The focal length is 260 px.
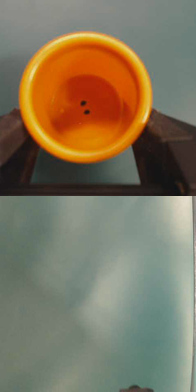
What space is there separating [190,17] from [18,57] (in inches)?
5.30

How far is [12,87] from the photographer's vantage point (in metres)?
0.175

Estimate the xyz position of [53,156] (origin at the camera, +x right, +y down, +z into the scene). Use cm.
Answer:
(-3.0, 3.9, 17.2)

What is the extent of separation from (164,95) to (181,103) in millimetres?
14

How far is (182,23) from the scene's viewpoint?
0.202 metres

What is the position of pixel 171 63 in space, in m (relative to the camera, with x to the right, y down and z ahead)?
(0.055, -0.025, 0.196)

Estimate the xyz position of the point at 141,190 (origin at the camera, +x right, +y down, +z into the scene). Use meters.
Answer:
(0.013, 0.027, 0.076)

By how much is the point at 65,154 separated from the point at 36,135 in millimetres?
13

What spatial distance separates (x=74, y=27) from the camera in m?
0.190

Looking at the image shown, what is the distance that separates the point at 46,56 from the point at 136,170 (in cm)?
10.8

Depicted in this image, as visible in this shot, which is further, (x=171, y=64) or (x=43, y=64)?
(x=171, y=64)

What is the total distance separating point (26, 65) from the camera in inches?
7.07

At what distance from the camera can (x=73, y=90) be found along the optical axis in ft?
0.506

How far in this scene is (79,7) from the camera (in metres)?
0.192

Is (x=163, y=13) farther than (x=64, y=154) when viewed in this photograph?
Yes

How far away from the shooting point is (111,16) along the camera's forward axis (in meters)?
0.195

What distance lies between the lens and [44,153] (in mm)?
172

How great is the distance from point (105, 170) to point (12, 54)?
10.4 cm

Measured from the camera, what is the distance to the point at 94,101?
156mm

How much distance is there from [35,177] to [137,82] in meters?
0.099

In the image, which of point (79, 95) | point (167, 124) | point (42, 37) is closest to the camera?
point (167, 124)

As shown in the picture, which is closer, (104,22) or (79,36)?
(79,36)

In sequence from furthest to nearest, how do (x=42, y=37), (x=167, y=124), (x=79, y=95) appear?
(x=42, y=37)
(x=79, y=95)
(x=167, y=124)
